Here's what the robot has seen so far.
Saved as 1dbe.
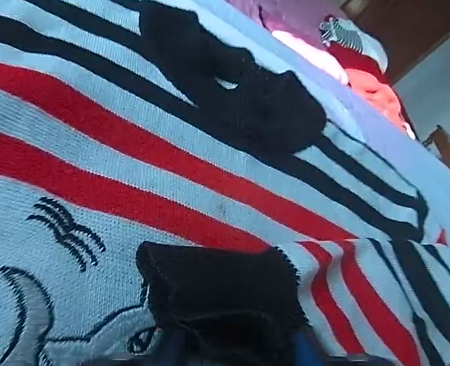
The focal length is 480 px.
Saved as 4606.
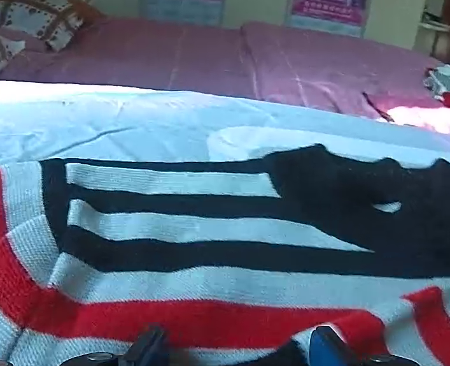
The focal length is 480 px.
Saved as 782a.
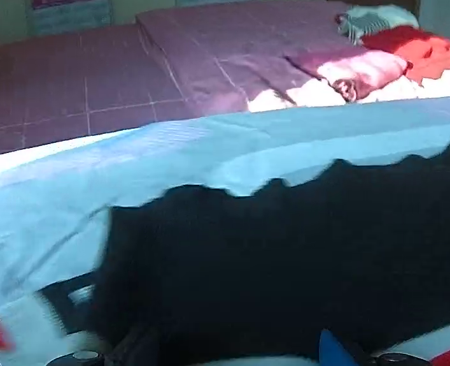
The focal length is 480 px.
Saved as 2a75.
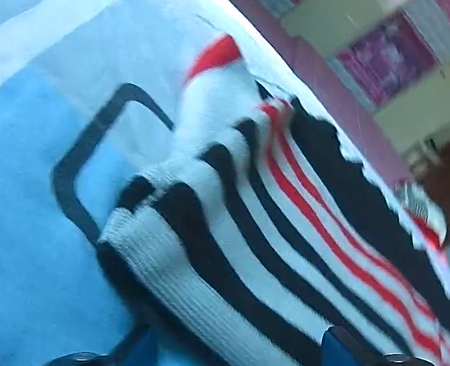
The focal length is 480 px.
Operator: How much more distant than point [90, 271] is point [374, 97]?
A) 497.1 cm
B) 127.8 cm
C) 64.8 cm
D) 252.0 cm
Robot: D)
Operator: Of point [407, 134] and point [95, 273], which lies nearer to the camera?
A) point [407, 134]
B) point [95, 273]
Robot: B)
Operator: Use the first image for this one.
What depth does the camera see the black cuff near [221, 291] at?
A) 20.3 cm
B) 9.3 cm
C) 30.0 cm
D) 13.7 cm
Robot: D)
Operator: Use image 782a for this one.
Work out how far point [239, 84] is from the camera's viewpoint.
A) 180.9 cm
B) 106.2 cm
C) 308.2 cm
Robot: B)
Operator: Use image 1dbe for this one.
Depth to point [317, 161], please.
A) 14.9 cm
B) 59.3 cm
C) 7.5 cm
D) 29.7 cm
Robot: D)
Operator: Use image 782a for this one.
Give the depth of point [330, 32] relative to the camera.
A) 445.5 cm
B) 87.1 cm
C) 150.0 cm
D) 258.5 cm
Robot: C)
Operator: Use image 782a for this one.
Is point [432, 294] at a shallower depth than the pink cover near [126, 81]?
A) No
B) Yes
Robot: B)
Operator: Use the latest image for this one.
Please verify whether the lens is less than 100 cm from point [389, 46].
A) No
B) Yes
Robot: A)
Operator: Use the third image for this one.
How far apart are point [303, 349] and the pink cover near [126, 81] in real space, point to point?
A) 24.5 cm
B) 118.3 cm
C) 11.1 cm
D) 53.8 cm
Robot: B)
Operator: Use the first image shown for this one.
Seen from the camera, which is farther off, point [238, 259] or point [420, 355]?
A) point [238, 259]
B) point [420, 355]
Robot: B)
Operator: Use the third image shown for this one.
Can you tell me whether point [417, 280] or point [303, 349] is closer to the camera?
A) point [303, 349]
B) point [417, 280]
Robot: A)
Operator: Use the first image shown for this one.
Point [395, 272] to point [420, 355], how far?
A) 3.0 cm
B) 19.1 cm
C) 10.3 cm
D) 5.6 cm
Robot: D)
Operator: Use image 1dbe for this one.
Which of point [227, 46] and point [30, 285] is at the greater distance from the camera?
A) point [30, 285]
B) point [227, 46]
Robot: B)
